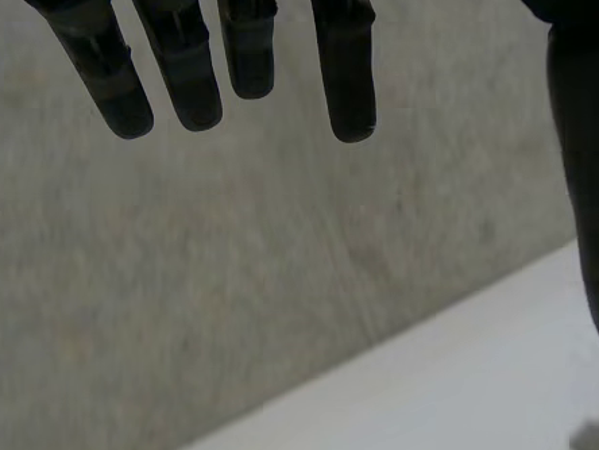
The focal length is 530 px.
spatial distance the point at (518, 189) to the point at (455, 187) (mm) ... 106
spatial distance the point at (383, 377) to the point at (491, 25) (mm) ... 524
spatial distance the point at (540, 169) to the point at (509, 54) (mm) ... 170
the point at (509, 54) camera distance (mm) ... 751
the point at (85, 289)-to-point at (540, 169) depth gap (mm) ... 186
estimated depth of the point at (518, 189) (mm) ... 731
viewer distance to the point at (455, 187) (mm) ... 701
